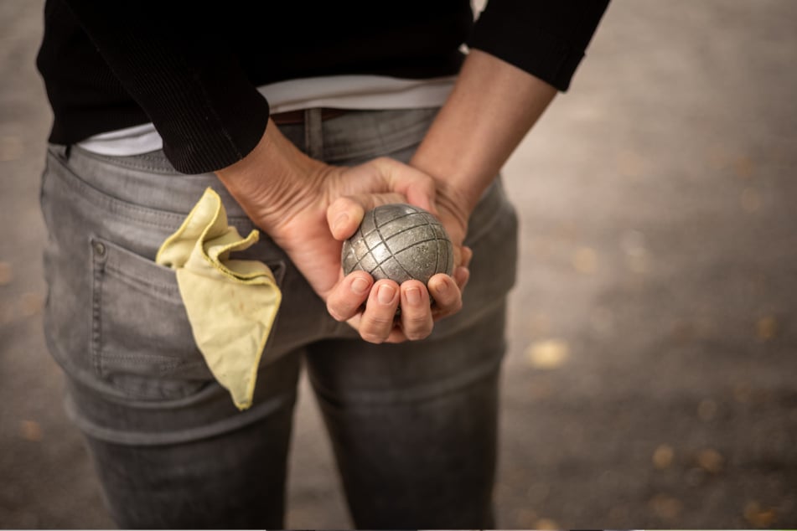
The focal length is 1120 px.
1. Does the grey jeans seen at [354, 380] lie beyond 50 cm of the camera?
yes
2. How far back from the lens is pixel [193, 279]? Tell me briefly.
The camera depth at pixel [193, 279] is 77.6 cm.
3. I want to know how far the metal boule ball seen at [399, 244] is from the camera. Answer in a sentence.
In this image, the depth of the metal boule ball seen at [399, 244] is roughly 76.6 cm.
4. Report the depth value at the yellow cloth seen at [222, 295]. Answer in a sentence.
The z-distance from the camera to the yellow cloth seen at [222, 295] is 78.2 cm.
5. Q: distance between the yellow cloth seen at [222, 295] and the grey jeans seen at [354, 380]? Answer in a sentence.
The vector from the yellow cloth seen at [222, 295] to the grey jeans seen at [354, 380] has a length of 17.5 cm.
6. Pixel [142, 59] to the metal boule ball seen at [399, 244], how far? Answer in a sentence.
A string stretched from pixel [142, 59] to the metal boule ball seen at [399, 244] would measure 20.7 cm.
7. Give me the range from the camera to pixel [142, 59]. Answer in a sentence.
Seen from the camera, pixel [142, 59] lies at a depth of 71.1 cm.
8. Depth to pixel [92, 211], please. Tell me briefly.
Measured from the camera, pixel [92, 211] is 80.2 cm away.
